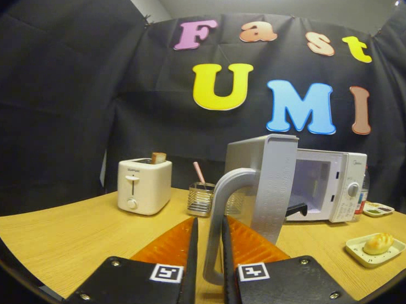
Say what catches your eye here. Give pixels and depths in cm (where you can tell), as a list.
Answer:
- wire cup [200,199]
- bench [84,234]: 29.8 cm
- toaster [144,186]: 45.3 cm
- microwave [331,184]: 40.7 cm
- food [378,243]
- small dish [357,251]

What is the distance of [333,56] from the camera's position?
714mm

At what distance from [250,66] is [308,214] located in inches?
33.12

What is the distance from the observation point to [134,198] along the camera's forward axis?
0.452 meters

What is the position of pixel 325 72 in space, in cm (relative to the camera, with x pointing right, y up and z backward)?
(66.5, 49.5, -72.7)

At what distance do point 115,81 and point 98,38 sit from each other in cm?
32.7

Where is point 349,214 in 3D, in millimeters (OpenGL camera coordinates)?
(418, -216, -362)

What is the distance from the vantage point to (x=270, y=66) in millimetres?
809

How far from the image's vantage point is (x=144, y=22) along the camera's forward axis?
94.2cm

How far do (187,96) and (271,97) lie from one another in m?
0.419

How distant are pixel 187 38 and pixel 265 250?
1.244 m

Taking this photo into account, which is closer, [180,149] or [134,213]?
[134,213]

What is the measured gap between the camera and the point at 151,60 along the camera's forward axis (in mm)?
943

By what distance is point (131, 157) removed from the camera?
36.37 inches

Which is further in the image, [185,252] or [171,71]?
[171,71]

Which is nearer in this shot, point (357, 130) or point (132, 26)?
point (357, 130)

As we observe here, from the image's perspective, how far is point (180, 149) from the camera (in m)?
0.889

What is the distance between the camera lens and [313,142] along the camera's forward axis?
0.736 metres
